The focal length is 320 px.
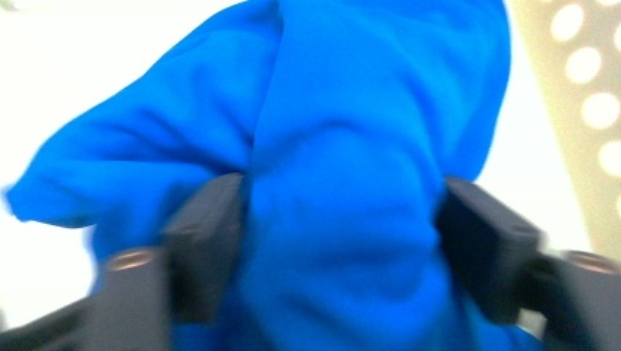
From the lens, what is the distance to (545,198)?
10.9cm

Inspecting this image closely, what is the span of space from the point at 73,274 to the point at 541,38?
7.09 inches

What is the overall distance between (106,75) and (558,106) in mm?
164

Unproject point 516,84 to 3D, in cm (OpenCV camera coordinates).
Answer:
(7.7, -3.4, 11.8)

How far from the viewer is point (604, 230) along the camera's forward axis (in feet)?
0.320

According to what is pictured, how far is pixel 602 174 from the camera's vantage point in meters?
0.095

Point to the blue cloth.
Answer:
(344, 146)

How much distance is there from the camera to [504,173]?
0.367 feet

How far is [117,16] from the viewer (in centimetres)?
12.6

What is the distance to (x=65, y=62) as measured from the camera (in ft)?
0.404

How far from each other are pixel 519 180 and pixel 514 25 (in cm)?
5.9

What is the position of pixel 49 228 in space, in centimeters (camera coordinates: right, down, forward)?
(-9.2, 1.9, 11.0)

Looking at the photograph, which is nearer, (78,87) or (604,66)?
(604,66)

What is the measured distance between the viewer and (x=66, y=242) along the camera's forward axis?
4.32 inches

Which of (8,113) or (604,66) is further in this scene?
(8,113)

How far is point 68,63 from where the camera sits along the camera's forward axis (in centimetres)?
12.3

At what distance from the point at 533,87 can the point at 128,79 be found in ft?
0.498
